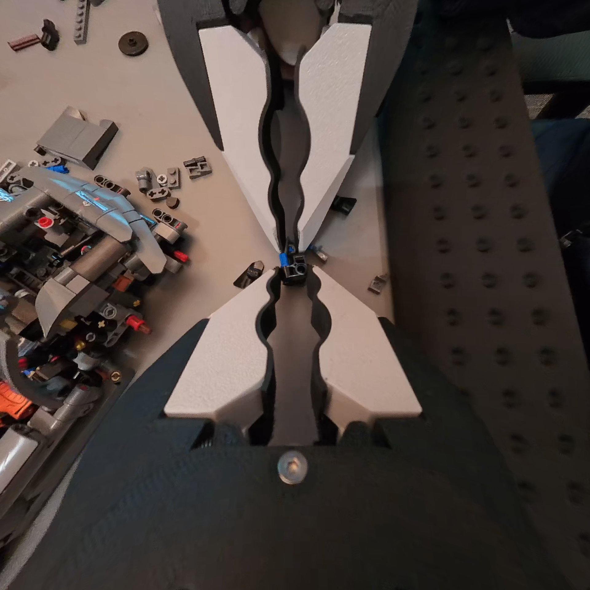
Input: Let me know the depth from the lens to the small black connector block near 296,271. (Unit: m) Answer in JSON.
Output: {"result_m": 0.139}
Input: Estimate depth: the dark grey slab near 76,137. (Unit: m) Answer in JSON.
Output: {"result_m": 0.184}
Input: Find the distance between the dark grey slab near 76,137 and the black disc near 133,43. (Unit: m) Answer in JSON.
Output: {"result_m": 0.099}
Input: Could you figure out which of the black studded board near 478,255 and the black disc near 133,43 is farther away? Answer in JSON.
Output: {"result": "black disc"}
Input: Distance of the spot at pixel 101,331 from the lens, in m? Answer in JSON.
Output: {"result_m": 0.139}
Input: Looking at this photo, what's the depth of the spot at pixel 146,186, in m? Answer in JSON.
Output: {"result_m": 0.177}
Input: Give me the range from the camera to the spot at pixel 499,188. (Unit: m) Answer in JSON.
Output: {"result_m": 0.155}
